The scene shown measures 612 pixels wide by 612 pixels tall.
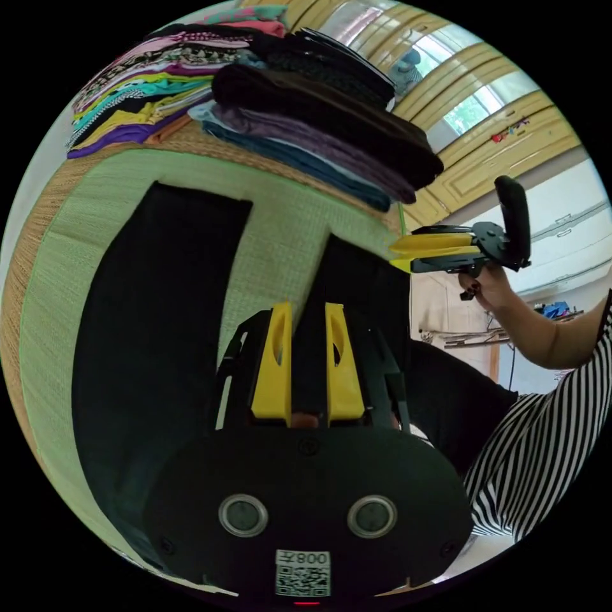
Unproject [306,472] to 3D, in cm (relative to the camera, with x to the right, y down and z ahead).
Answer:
(-0.1, 4.7, 4.0)

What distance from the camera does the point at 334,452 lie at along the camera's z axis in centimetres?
4.5

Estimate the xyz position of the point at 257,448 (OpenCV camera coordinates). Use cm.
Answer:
(-1.7, 4.3, 4.6)

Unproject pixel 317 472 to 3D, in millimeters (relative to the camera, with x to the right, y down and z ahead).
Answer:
(2, 47, 40)

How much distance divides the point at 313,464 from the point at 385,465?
22mm

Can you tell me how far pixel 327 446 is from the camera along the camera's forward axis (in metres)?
0.047

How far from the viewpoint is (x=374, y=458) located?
42mm

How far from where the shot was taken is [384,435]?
0.048m

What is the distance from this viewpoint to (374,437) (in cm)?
4.8

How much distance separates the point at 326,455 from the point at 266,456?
19 mm

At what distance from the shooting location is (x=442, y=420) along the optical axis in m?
0.260

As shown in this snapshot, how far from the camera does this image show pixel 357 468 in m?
0.040

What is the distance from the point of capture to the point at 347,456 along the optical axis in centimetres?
4.4

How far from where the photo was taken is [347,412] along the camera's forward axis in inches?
2.48
